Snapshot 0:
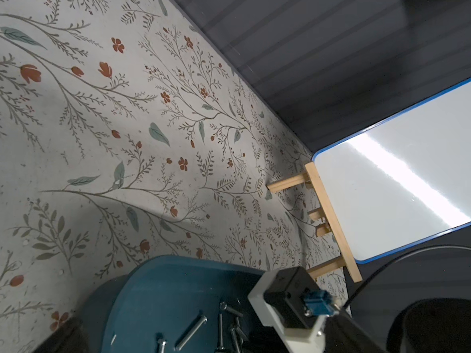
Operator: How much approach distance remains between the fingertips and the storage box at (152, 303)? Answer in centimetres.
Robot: approx. 10.0 cm
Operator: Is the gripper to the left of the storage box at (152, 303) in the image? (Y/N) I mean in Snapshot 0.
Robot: N
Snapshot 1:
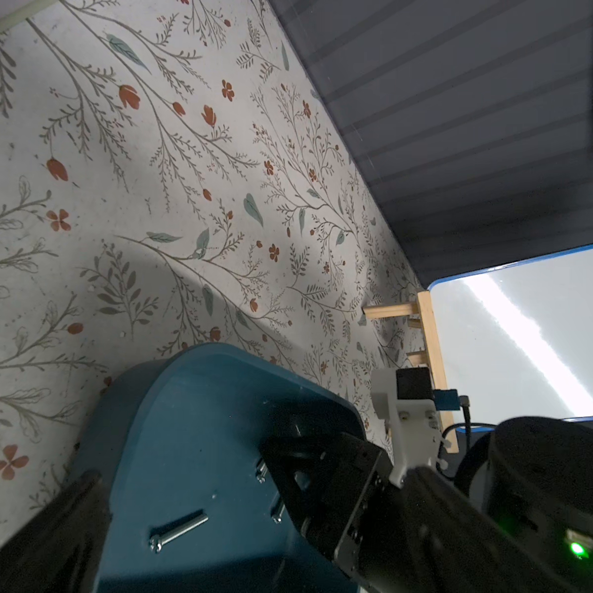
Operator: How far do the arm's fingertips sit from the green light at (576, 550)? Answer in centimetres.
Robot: approx. 11.9 cm
